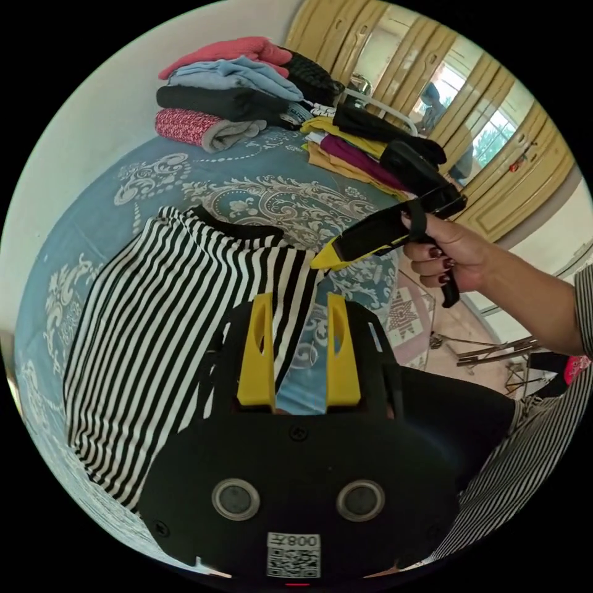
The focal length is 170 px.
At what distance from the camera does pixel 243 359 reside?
7.7 cm

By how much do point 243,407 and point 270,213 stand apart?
0.941 feet

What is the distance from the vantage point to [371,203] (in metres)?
0.344

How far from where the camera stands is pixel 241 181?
0.934 feet

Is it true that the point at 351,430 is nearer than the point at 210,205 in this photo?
Yes

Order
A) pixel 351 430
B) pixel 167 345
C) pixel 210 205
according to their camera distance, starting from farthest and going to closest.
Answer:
pixel 210 205
pixel 167 345
pixel 351 430

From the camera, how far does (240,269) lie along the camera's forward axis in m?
0.216

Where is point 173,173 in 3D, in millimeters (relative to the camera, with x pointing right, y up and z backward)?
(-283, 292, -264)

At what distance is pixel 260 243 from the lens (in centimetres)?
23.3

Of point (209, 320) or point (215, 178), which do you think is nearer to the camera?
point (209, 320)

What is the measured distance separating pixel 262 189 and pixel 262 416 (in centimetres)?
35.1

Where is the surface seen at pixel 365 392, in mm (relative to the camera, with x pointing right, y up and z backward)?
(27, -37, -64)

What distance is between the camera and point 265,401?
0.204 ft

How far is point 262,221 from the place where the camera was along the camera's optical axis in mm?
263

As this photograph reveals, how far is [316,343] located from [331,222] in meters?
0.213

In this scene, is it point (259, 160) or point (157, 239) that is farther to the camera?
point (259, 160)

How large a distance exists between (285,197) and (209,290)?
21.9cm

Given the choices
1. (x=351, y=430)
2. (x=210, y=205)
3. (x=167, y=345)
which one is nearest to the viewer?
(x=351, y=430)

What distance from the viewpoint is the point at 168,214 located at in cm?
21.6

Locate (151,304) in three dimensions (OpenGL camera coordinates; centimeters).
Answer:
(-19.9, -0.3, -18.6)

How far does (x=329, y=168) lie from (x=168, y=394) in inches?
21.33

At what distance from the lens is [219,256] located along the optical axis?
21.6cm
